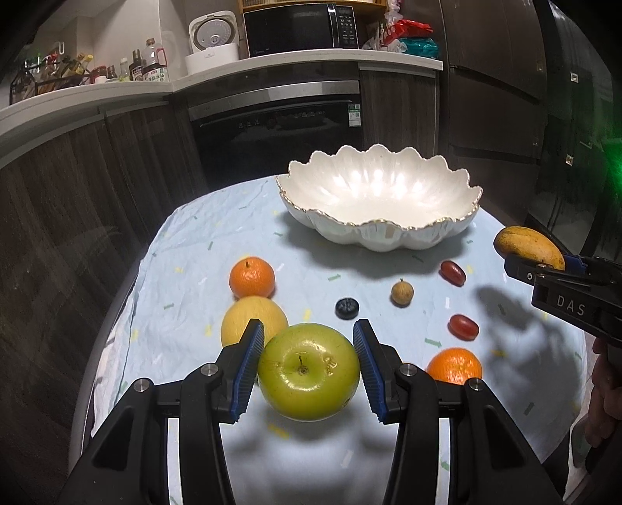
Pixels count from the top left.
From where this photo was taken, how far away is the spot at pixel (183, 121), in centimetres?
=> Roughly 62.8 cm.
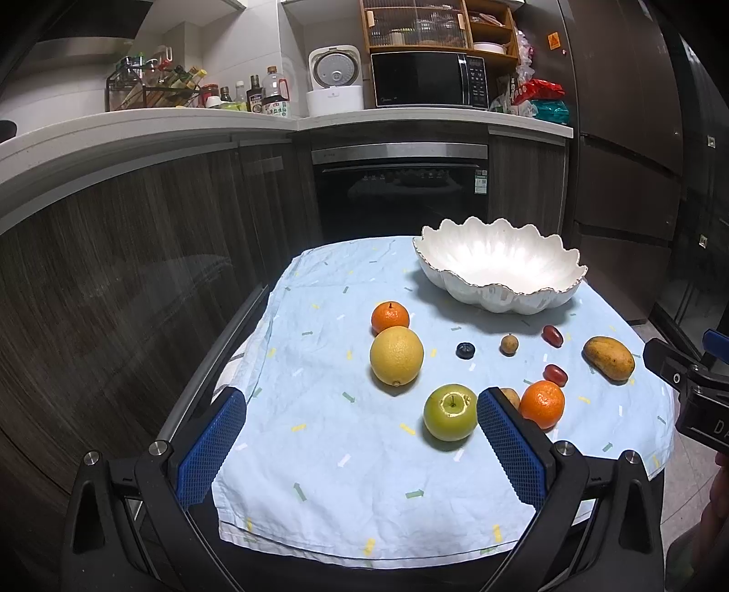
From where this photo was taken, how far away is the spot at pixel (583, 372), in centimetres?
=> Roughly 24.2 cm.
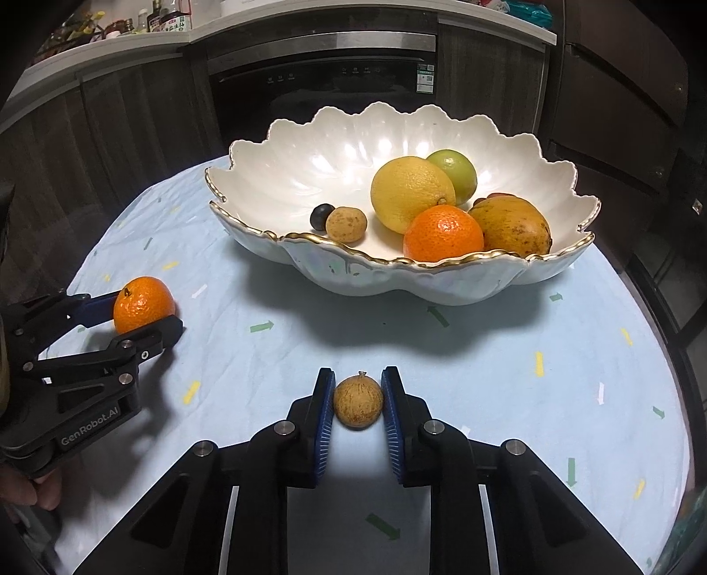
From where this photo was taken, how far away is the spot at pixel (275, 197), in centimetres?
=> Roughly 20.5 cm.
